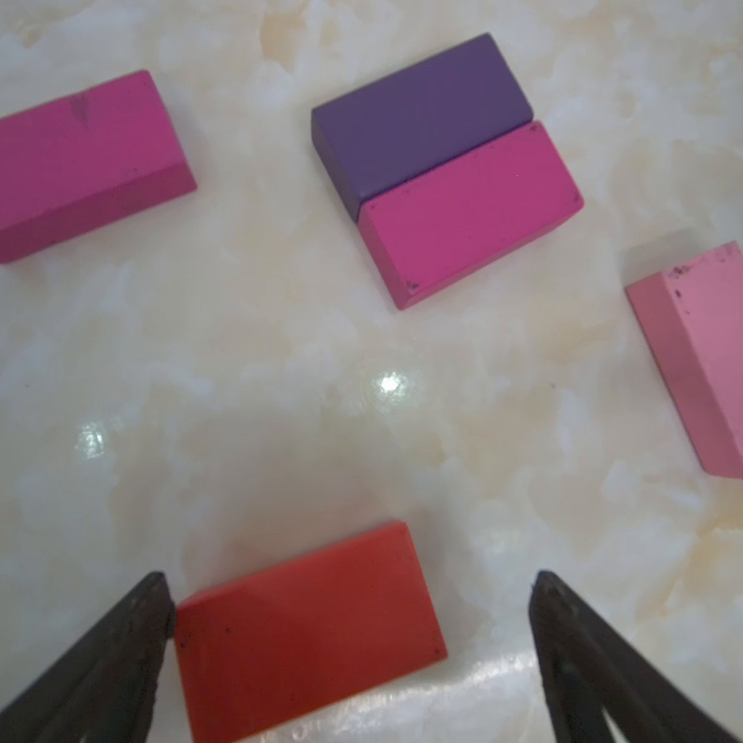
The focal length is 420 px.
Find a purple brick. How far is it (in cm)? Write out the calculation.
Location: (415, 119)
Edge pixels: (392, 74), (442, 163)
Size in pixels = sqrt((442 - 392)^2 + (163 - 74)^2) = 102 px
Physical size: about 2.8 cm
Distance from the camera = focal length * physical size / size in pixels = 420 * 2.8 / 102 = 11.5 cm
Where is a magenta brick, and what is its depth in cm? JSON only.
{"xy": [80, 161], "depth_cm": 11.0}
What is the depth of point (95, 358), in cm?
11.7
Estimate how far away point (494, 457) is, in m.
0.123
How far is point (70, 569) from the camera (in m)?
0.110
